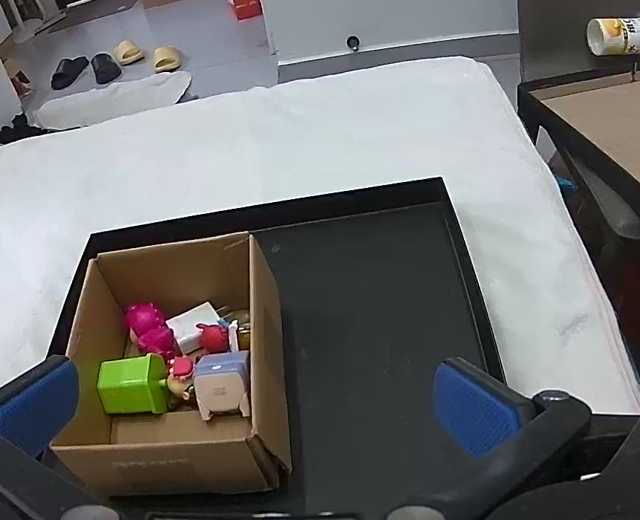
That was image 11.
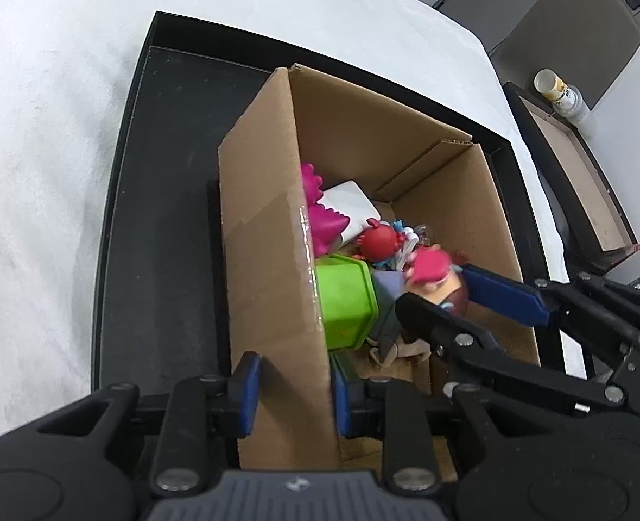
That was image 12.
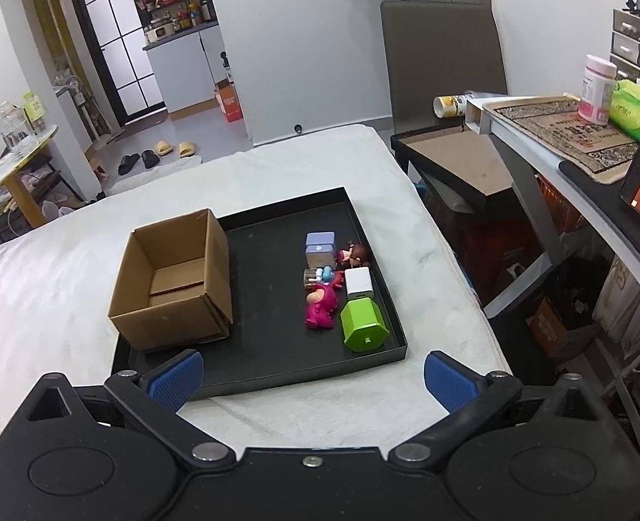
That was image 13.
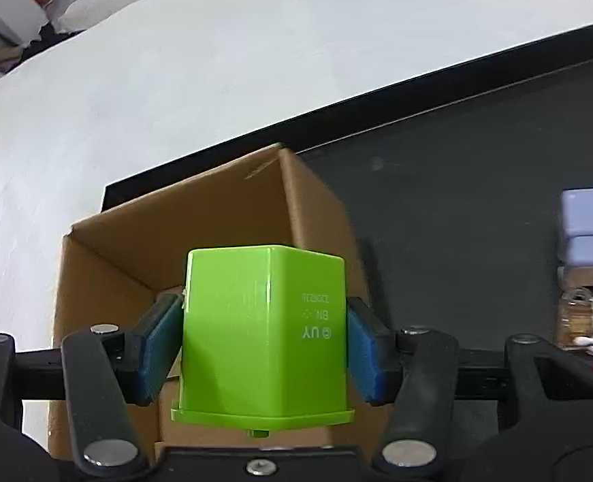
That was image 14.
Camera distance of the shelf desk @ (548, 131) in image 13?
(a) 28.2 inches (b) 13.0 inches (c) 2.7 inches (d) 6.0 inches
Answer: b
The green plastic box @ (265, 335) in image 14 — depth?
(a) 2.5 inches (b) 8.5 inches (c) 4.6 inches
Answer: c
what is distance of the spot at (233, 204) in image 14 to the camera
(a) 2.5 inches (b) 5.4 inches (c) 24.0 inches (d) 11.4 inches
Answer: d
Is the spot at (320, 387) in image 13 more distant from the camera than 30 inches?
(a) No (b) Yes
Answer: a
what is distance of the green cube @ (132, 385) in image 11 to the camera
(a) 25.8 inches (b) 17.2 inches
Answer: b
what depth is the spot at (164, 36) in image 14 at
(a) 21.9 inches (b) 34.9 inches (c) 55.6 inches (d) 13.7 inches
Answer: a
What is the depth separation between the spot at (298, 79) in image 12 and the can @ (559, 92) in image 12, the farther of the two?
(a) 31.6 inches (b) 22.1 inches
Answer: b
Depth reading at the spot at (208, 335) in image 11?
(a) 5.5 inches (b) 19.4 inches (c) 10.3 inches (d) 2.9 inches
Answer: b
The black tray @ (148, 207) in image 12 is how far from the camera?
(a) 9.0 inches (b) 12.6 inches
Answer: a
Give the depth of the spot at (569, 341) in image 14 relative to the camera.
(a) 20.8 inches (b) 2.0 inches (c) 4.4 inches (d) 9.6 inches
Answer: d
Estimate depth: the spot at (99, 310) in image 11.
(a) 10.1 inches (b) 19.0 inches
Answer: b
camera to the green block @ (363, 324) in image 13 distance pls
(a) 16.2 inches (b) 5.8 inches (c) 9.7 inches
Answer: a
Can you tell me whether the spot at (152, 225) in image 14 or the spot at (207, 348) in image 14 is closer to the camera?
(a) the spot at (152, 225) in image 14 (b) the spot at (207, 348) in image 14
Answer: b
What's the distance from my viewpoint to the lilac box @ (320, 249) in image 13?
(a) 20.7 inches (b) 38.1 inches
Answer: a
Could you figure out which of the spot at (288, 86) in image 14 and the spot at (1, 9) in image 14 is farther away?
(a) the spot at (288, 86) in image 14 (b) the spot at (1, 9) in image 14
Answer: b
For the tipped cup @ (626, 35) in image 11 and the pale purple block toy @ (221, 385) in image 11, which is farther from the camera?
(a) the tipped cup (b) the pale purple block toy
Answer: a
